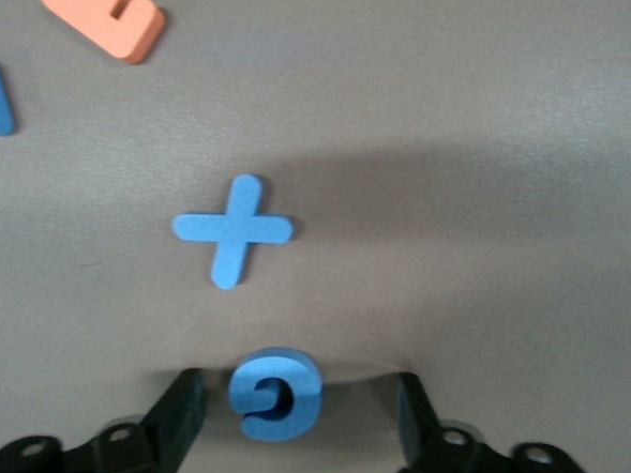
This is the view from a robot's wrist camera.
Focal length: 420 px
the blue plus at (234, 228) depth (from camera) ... 5 in
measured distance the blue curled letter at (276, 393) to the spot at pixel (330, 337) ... 1 in
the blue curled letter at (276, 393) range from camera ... 6 in
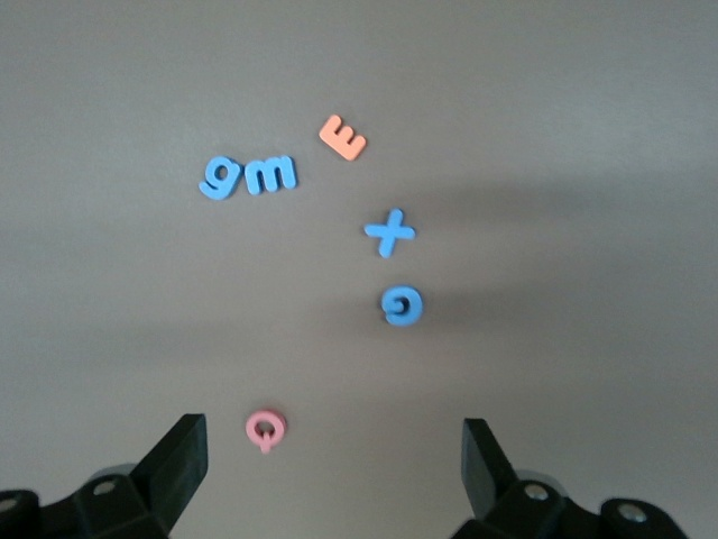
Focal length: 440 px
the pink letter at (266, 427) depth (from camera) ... 15 in
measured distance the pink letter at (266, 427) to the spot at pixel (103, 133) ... 11 in
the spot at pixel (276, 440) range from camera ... 15 in
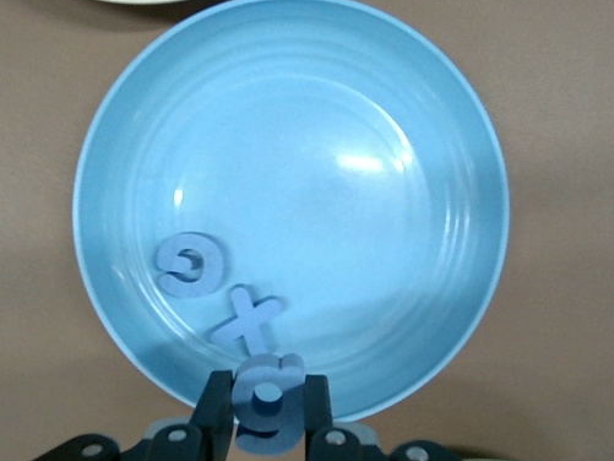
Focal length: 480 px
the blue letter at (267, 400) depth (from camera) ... 6 in
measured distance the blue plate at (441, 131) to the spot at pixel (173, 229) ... 5 in
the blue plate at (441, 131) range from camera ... 9 in
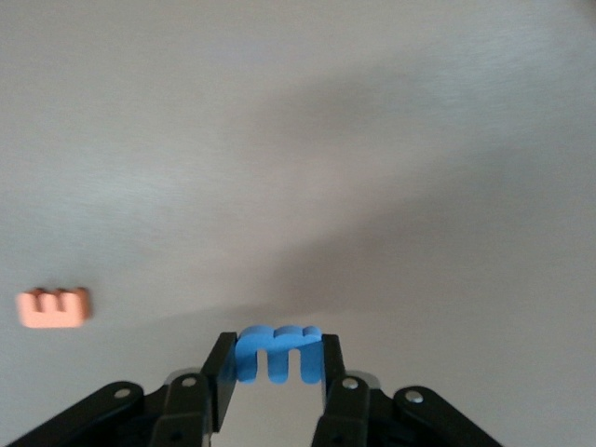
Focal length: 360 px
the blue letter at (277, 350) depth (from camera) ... 6 in
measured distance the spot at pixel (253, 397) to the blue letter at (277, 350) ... 3 in
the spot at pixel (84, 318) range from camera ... 8 in
